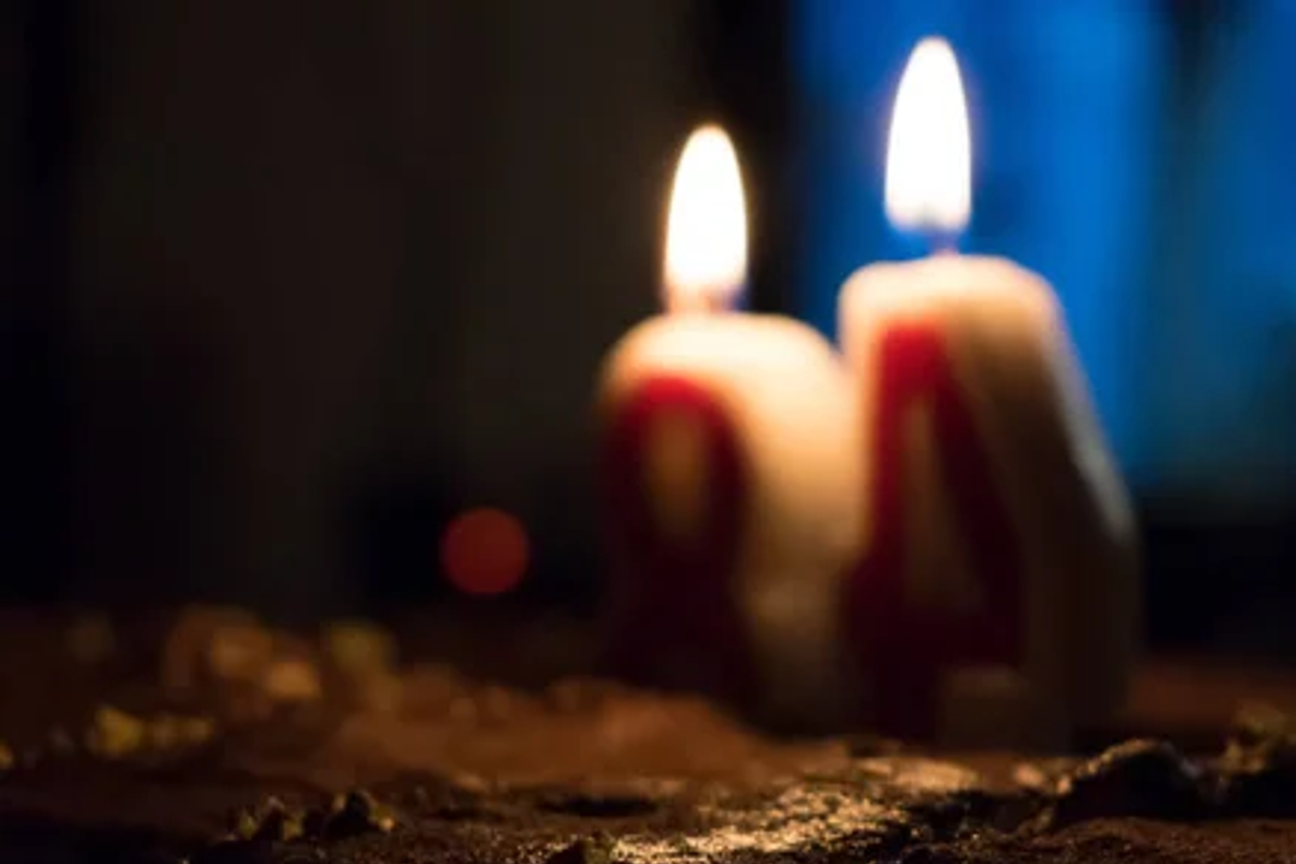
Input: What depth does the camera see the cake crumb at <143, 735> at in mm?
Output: about 239 mm
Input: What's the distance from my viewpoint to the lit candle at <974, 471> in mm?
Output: about 251 mm
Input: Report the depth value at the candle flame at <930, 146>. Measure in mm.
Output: about 259 mm
